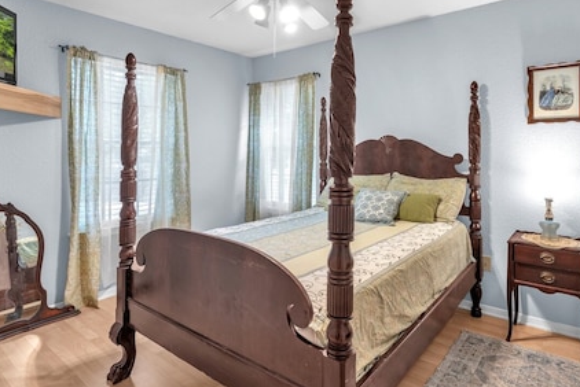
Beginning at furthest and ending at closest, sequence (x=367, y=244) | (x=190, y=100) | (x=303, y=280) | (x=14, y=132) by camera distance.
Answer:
(x=190, y=100)
(x=14, y=132)
(x=367, y=244)
(x=303, y=280)

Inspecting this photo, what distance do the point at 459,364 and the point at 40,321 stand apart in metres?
3.07

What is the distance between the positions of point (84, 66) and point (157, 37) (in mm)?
818

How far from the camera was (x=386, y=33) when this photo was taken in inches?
136

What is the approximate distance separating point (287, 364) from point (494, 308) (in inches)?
91.3

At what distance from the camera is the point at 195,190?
4260 mm

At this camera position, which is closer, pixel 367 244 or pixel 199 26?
pixel 367 244

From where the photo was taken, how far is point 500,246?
303 cm

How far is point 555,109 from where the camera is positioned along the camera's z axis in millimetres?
2623

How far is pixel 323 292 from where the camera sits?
1.70 meters

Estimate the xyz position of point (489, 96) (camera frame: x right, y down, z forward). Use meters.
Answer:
(1.64, -0.80, 2.94)

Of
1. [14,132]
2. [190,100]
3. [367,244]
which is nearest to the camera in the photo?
[367,244]

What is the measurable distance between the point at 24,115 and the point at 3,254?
3.51 feet

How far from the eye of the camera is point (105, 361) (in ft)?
8.64

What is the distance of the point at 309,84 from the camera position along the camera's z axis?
13.3 ft

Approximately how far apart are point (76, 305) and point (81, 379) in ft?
3.75

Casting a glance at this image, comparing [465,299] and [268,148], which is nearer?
[465,299]

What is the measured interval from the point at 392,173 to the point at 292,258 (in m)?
1.78

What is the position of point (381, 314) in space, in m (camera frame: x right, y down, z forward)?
(0.42, 0.54, 1.76)

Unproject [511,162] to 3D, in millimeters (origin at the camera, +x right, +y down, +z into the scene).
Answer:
(1768, -251, 2896)

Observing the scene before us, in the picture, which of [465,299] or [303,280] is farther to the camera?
[465,299]

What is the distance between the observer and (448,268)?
252cm

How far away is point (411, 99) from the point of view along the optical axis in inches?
133
